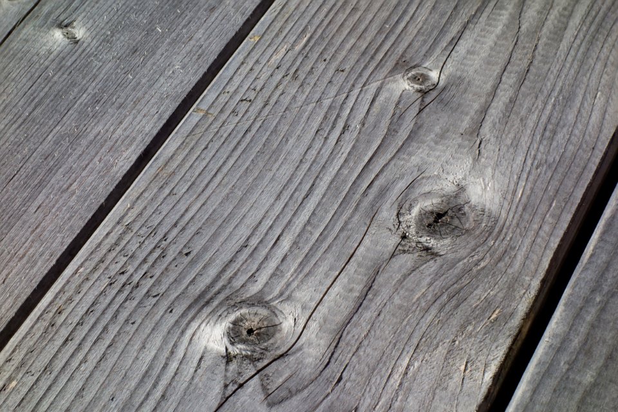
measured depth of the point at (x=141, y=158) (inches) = 14.3
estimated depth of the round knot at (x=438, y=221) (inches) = 13.2
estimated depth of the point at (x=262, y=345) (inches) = 12.4
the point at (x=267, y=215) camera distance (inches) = 13.4
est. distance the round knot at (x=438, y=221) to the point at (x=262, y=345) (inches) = 3.2
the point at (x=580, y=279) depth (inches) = 12.4
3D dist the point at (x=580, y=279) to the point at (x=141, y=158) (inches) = 7.0
